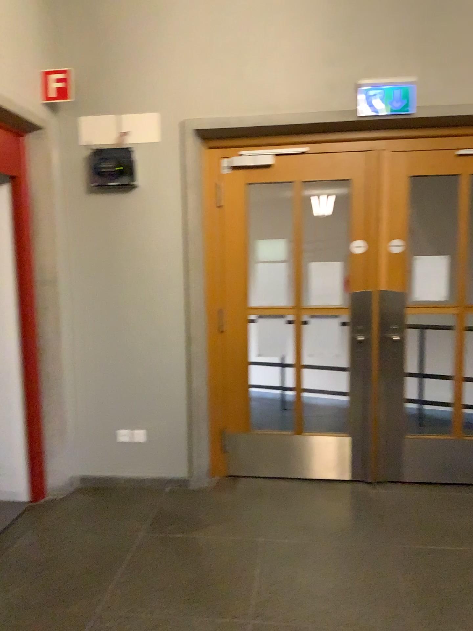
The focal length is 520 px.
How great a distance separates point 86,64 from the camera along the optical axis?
3.46 meters

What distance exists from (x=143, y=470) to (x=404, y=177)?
8.77ft

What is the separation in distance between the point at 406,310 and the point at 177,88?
2102 millimetres

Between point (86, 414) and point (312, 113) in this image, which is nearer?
point (312, 113)

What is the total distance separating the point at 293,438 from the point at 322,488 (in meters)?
0.38

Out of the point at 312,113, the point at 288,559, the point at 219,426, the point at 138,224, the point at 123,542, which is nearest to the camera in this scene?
the point at 288,559

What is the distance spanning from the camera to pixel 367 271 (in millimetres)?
3512

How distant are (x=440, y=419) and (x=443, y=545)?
2094 millimetres

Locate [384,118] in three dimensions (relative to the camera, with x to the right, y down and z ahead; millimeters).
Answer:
(916, -1170, 3229)

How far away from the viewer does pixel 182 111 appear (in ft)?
11.2

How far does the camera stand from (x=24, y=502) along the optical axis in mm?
3451

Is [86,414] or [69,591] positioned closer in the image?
[69,591]

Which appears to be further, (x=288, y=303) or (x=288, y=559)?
(x=288, y=303)

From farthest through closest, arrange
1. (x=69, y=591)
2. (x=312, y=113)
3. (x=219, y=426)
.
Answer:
1. (x=219, y=426)
2. (x=312, y=113)
3. (x=69, y=591)

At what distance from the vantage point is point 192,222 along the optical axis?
3.52 meters

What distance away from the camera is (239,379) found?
3686 mm

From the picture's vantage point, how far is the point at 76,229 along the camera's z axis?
11.7ft

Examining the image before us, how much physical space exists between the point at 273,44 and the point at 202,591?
10.3 ft

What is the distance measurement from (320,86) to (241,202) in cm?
88

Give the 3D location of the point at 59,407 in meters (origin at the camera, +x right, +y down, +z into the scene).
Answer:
(-1.18, 0.66, 3.52)

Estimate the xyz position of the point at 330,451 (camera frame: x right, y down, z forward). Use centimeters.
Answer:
(66, 100, 367)

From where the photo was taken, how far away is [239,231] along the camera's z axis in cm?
359

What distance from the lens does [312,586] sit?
97.6 inches
